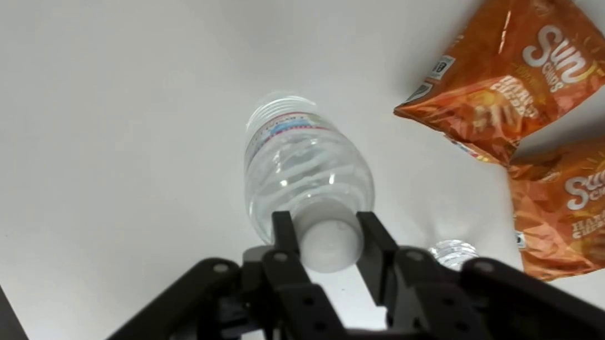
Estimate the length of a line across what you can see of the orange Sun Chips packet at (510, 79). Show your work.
Actual span ≈ 12.1 cm
Opposite edges: (458, 36), (557, 118)
Span in the image = √((557 − 458)² + (118 − 36)²) = 129 px
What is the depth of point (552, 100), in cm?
36.4
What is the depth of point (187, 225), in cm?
46.6
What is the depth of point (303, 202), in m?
0.17
